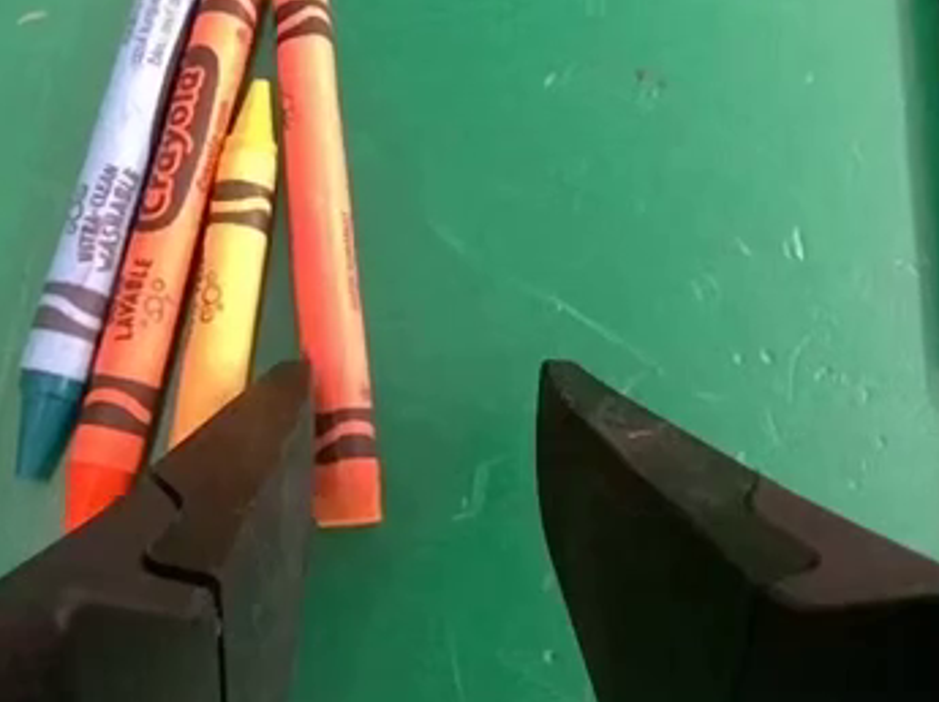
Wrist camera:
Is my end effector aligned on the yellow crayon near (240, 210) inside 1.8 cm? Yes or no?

no

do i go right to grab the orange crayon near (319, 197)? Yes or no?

no

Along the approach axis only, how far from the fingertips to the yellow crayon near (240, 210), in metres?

0.019 m

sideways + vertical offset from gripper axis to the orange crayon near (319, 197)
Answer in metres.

0.016 m left / 0.020 m up

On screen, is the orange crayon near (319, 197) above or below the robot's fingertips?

above

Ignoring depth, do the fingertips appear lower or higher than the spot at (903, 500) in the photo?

higher

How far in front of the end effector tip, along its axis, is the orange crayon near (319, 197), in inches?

0.9 in

